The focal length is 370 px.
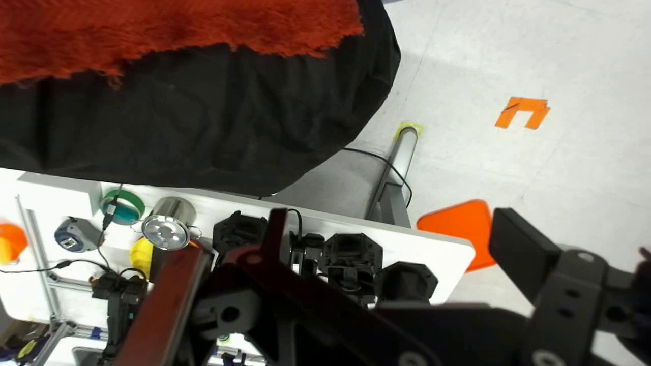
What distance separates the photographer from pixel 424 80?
1.269 m

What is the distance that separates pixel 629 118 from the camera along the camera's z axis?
133.1 cm

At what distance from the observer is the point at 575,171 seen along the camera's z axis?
1458 mm

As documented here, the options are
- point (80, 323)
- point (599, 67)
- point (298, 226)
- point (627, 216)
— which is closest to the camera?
point (298, 226)

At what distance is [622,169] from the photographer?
1.448 metres

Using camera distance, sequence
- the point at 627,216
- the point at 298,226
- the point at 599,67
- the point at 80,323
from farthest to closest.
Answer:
the point at 627,216 > the point at 599,67 > the point at 80,323 > the point at 298,226

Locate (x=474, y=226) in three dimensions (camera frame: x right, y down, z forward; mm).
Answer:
(636, 182, 1601)

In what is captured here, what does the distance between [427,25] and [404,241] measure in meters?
0.730

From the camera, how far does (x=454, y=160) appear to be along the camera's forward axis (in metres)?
1.449

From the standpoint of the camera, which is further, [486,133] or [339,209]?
[339,209]

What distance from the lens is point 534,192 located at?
4.998 feet

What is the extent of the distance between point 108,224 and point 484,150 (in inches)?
49.32

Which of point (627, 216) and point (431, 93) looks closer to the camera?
point (431, 93)

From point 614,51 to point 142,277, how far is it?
5.099 feet

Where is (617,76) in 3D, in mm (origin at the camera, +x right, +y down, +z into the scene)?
(970, -359, 1247)

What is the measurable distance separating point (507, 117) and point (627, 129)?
444 mm

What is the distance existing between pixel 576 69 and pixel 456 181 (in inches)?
21.65

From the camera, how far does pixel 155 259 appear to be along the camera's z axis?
86.4cm

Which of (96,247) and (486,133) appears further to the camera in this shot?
(486,133)

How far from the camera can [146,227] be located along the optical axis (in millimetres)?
767

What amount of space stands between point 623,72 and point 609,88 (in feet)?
0.194

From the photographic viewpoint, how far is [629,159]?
1.424 meters

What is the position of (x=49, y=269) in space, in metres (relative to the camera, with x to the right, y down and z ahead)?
(-0.678, 0.210, 0.915)
